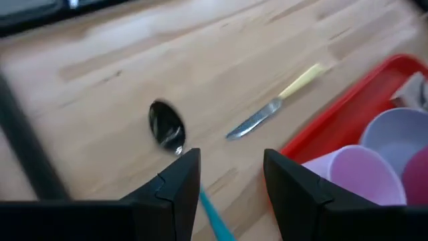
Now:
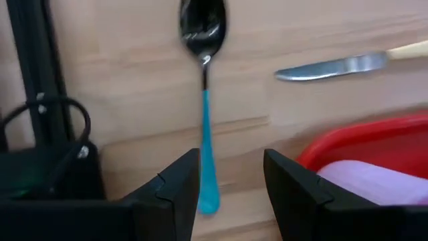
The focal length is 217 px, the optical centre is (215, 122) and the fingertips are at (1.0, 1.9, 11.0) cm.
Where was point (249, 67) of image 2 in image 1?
[208, 142]
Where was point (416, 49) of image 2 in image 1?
[291, 88]
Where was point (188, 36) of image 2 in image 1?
[163, 141]
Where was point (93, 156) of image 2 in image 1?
out of view
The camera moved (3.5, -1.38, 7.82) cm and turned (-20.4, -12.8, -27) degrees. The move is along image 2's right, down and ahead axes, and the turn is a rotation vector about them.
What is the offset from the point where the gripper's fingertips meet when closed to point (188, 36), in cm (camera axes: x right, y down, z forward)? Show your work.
In image 1: (163, 141)
Lens distortion: small
With the camera's turn undone = (163, 141) rotated by (20.4, 12.8, 27) degrees = (225, 50)
Shift in x = 225 − 188 = 37 px
Pixels from centre = 225 − 215 = 10 px
Depth = (focal length × move right − pixels from centre × move ahead) ÷ shift = (217 × 3.5 − 10 × 7.82) ÷ 37 = (759.5 − 78.2) ÷ 37 = 681.3 ÷ 37 = 18.4 cm
Right of the camera = (x − centre x) × depth ÷ focal length = (188 − 215) × 18.4 ÷ 217 = -2.3 cm
Down from the camera = (y − centre y) × depth ÷ focal length = (36 − 122) × 18.4 ÷ 217 = -7.3 cm
Offset = (right, down, depth) − fingertips = (-2.3, -7.3, 18.4) − (1.0, 1.9, 11.0) = (-3.3, -9.2, 7.4) cm
Would closing now pinch that exact spot? no
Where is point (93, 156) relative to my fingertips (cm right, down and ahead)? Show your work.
In image 1: out of view, so can't triangulate
Depth ≈ 17.5 cm
Right of the camera = (x − centre x) × depth ÷ focal length = (93 − 215) × 17.5 ÷ 217 = -9.8 cm
Down from the camera = (y − centre y) × depth ÷ focal length = (156 − 122) × 17.5 ÷ 217 = 2.7 cm
Offset = (right, down, depth) − fingertips = (-9.8, 2.7, 17.5) − (1.0, 1.9, 11.0) = (-10.8, 0.8, 6.5) cm
Would closing now pinch that exact spot? no
